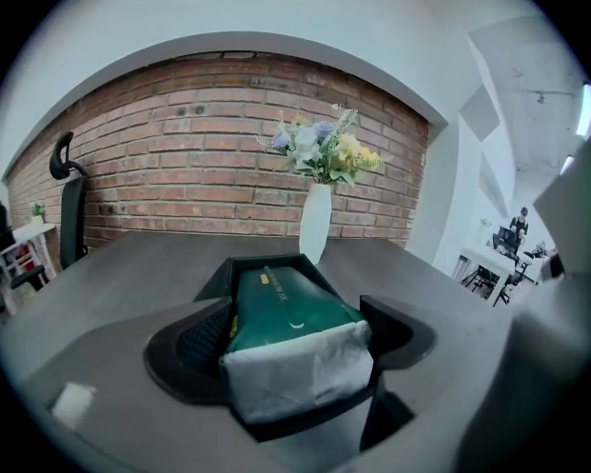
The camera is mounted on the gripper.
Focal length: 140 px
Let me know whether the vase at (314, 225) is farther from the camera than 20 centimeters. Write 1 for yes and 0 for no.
1

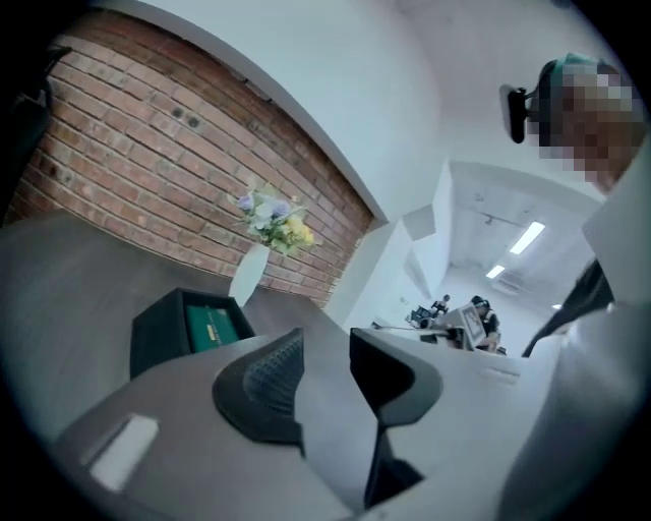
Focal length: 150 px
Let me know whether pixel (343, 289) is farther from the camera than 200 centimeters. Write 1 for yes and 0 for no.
0

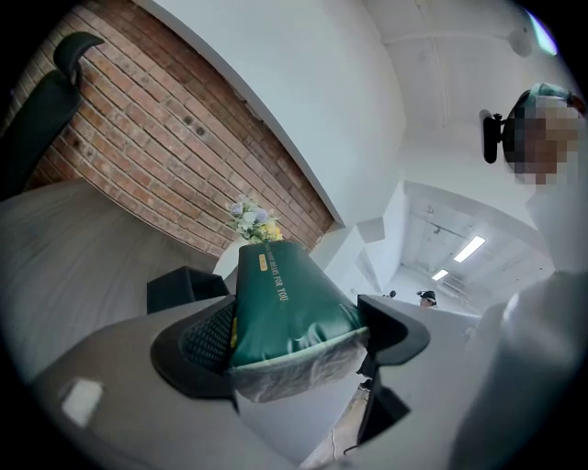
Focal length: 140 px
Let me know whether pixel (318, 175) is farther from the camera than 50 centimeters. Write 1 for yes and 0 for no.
1

